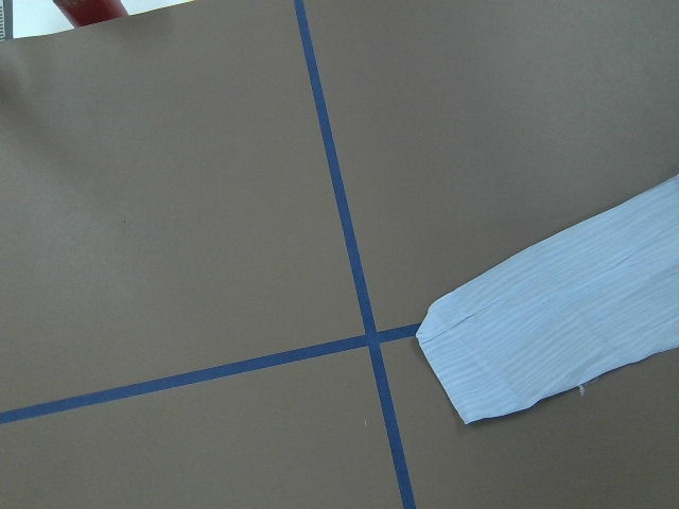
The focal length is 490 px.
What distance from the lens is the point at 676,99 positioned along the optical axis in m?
0.476

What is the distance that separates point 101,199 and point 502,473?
1.456 feet

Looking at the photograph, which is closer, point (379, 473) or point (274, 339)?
point (379, 473)

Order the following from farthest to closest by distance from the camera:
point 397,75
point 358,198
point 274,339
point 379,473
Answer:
point 397,75 → point 358,198 → point 274,339 → point 379,473

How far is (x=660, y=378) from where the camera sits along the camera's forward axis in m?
0.412

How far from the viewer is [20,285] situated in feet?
1.541

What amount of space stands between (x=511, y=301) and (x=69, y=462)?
0.409 m

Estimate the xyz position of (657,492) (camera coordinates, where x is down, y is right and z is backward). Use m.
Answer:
(0.187, 0.253, -0.390)

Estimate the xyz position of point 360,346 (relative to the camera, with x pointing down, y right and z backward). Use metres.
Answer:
(0.078, 0.018, -0.434)

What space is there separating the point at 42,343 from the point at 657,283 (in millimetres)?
554

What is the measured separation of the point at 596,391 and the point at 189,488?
351mm

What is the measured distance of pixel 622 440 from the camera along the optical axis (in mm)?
401

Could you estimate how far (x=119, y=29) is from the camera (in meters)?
0.539

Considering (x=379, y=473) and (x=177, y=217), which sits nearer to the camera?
(x=379, y=473)

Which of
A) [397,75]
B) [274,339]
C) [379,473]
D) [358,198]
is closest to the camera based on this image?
[379,473]

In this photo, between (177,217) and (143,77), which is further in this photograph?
(143,77)

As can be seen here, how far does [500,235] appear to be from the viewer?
45.2cm

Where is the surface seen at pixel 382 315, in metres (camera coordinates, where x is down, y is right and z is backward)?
(0.052, 0.038, -0.440)

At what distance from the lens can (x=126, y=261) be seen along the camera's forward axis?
46.9 cm

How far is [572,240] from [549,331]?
0.087 meters

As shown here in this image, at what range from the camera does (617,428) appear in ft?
1.325

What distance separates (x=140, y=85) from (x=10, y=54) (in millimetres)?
161

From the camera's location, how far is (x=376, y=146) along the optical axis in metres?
0.483
